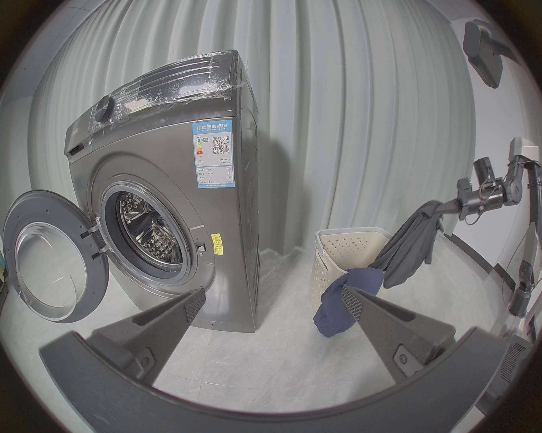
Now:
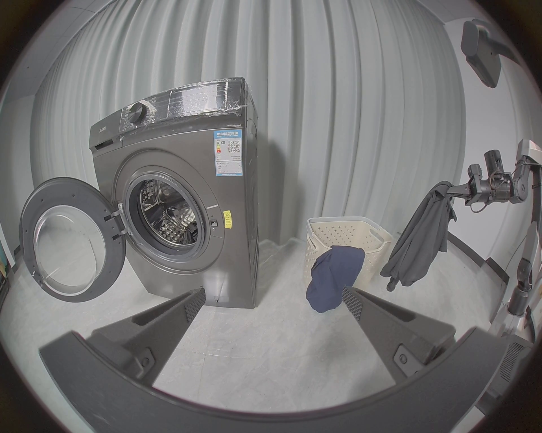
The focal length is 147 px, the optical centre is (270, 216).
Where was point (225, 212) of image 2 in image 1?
[214, 236]
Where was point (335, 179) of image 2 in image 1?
[345, 183]
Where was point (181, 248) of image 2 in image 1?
[168, 268]
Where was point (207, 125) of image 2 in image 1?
[184, 116]
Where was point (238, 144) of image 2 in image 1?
[227, 141]
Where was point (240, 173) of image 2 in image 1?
[230, 183]
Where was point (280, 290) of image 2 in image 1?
[283, 309]
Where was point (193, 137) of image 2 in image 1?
[166, 135]
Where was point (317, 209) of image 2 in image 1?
[324, 216]
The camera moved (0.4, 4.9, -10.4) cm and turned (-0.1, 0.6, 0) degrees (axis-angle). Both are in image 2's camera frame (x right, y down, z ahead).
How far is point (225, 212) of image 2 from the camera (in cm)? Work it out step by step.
In image 1: (214, 236)
Lens distortion: small
Without the rotation = (214, 236) rotated by (0.1, -0.6, 0) degrees = (212, 236)
Shift in y = 236 - 212 = 24 px
Pixels from centre = 236 - 216 = 20 px
Depth = (focal length * move down - pixels from centre * move ahead) / shift = (147 * 4.9 - 20 * (-10.4)) / 24 = (720.3 - (-208)) / 24 = 928.3 / 24 = 38.7 cm
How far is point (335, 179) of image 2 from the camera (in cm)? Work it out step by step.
In image 1: (345, 183)
Lens distortion: too large to triangulate
Estimated depth ≈ 91.4 cm
